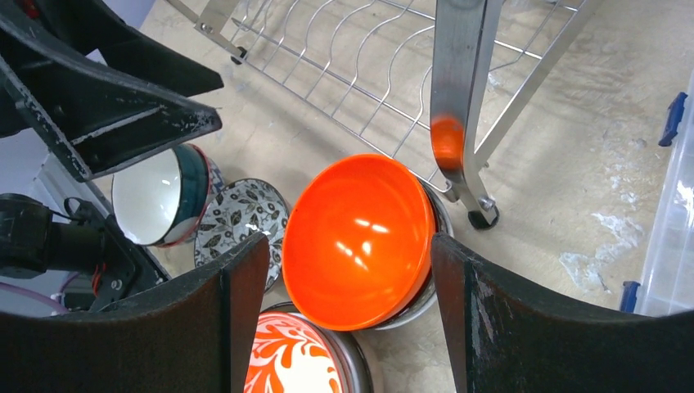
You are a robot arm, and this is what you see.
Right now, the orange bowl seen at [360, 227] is 4.2 in from the gripper tips.
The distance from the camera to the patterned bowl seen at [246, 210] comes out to 13.3 in.
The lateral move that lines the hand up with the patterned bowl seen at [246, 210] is 3.9 in to the left.
